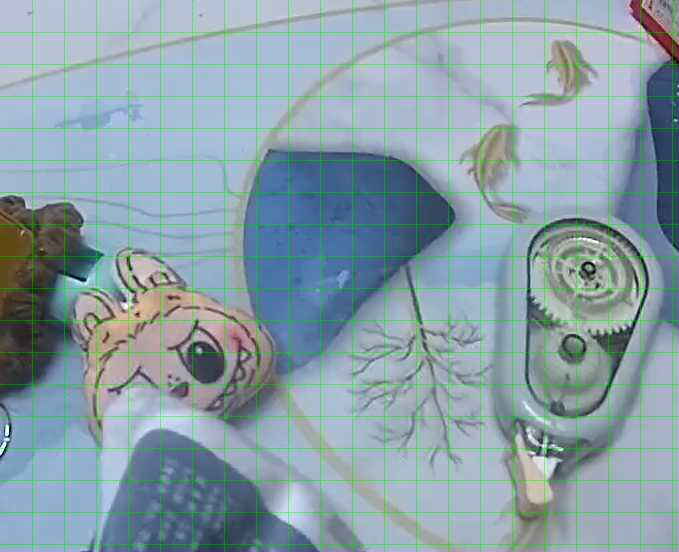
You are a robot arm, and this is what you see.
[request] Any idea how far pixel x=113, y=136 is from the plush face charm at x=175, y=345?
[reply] 12.9 cm.
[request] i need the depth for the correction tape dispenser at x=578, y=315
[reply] 20.7 cm.
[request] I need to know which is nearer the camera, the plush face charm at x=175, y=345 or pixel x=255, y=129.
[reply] The plush face charm at x=175, y=345.
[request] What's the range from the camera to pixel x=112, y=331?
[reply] 19.0 cm.
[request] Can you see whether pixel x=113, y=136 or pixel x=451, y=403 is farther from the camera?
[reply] Pixel x=113, y=136.
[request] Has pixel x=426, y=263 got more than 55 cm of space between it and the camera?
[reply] No.
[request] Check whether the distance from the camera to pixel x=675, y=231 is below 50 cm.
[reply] Yes.
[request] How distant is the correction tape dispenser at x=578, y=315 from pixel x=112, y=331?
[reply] 13.1 cm.
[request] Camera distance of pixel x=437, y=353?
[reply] 21.8 cm.
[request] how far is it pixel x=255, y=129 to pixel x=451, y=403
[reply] 13.3 cm.
